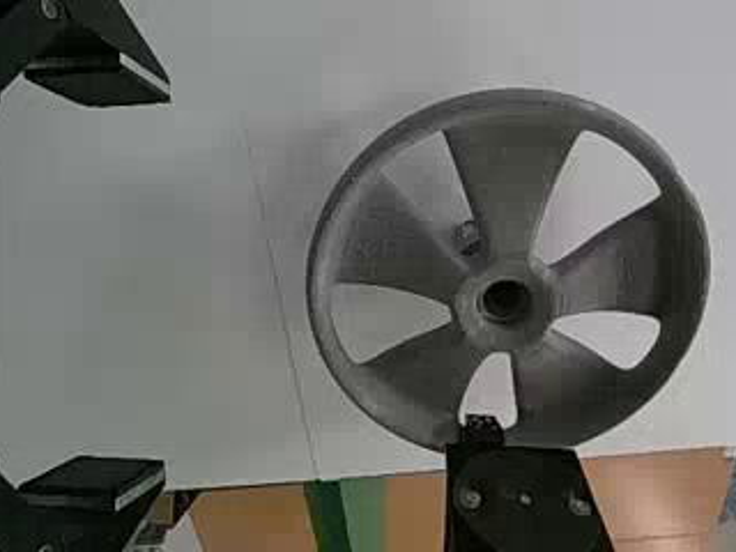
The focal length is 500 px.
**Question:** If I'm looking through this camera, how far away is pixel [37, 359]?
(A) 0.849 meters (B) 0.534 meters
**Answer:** B

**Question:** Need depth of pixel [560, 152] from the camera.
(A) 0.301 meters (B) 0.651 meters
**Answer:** A

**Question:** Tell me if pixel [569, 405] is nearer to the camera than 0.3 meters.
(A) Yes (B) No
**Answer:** B

